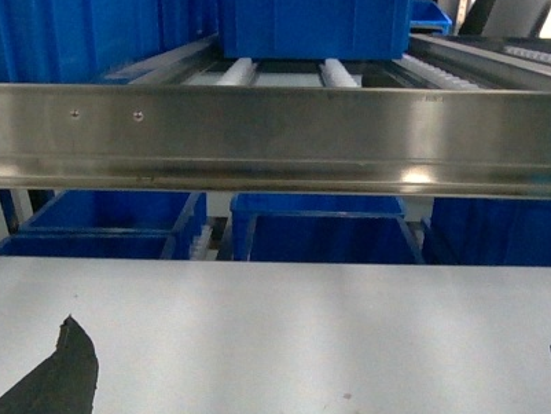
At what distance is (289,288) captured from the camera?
542 millimetres

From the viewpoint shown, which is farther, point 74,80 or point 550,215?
point 550,215

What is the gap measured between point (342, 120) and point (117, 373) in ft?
0.95

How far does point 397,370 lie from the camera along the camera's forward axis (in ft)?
1.45

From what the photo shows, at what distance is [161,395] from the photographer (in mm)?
417

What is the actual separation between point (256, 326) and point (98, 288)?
166 mm

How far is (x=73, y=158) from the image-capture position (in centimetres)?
52.0

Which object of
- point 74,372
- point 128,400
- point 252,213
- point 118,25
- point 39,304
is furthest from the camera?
point 252,213

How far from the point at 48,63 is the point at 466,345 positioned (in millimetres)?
453

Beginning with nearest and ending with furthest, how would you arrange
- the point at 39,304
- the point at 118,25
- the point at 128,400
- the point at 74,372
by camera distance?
the point at 74,372, the point at 128,400, the point at 39,304, the point at 118,25

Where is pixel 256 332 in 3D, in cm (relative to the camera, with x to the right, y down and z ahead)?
(-1.7, 11.0, 48.4)

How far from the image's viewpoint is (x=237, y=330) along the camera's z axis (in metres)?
0.48

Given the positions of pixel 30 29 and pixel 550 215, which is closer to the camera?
pixel 30 29

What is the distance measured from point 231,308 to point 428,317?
0.18 meters

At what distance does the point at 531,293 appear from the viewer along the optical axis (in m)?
0.54

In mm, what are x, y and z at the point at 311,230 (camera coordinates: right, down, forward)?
(78, 52, 1218)

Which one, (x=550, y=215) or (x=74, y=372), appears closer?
(x=74, y=372)

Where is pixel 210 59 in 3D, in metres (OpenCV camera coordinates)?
(-0.104, -0.238, 0.910)

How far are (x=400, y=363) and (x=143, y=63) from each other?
0.46 m

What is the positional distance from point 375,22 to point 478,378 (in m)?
0.67

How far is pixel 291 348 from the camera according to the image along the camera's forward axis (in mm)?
465

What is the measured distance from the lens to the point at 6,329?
486 millimetres

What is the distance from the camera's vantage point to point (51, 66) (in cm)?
52.3
